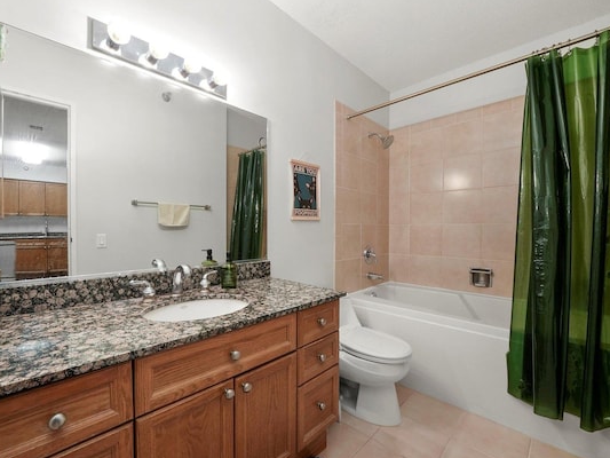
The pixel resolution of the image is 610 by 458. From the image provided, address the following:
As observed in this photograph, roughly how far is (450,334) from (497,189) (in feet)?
4.24

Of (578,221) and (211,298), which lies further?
(578,221)

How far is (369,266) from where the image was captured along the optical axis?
2.69 meters

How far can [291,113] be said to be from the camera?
1941 mm

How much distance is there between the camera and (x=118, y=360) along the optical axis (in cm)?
69

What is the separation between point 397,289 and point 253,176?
1942 millimetres

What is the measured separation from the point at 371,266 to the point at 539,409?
1409mm

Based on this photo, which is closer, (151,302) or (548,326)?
(151,302)

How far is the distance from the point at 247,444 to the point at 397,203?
2.47 meters

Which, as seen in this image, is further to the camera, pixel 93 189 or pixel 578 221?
pixel 578 221

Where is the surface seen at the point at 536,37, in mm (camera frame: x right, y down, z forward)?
(1700, -1425, 2269)

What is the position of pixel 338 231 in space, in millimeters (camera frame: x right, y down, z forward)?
(253, 23, 2324)

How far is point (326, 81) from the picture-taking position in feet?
7.34

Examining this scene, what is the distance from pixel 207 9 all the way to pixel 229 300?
4.96 feet

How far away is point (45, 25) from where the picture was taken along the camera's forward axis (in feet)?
3.33

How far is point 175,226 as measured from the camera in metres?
1.38

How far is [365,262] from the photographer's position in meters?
2.64

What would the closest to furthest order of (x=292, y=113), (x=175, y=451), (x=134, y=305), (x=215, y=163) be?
(x=175, y=451) < (x=134, y=305) < (x=215, y=163) < (x=292, y=113)

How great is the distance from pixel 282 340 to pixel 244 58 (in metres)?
1.56

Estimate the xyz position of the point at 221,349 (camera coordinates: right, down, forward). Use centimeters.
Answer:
(-29, 41, 94)

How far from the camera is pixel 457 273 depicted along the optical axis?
8.63ft

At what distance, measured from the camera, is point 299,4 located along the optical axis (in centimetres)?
182

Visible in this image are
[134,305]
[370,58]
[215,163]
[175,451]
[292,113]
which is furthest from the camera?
[370,58]
